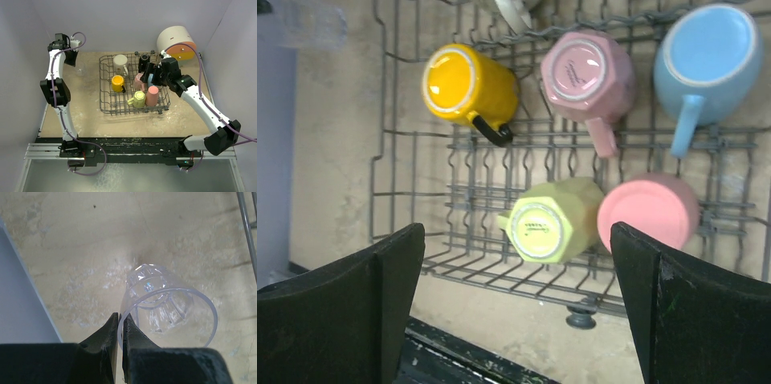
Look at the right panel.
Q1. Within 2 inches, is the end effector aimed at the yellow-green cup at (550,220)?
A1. no

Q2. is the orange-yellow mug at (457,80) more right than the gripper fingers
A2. no

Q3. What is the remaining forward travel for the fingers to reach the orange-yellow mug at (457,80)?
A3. roughly 22.6 centimeters

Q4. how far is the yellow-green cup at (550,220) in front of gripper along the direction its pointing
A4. roughly 6.9 centimeters

